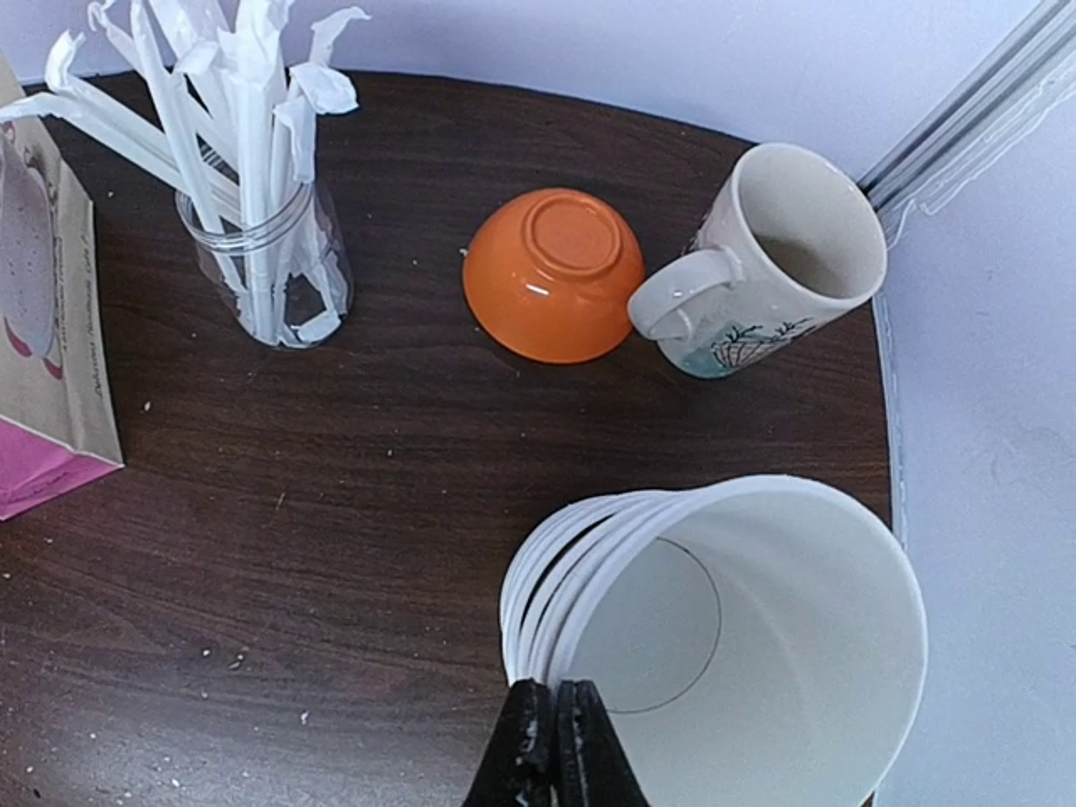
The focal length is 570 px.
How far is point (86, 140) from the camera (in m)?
0.329
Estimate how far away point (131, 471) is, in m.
0.280
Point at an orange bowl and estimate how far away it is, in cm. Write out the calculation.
Position in the image: (555, 261)
Opposite edges: (532, 359), (573, 190)
Size in the image = √((573 - 532)² + (359 - 190)²) = 174 px
Real size ≈ 10.3 cm
Depth = focal length × real size / size in the image = 570 × 10.3 / 174 = 33.7 cm
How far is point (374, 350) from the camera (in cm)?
33.0
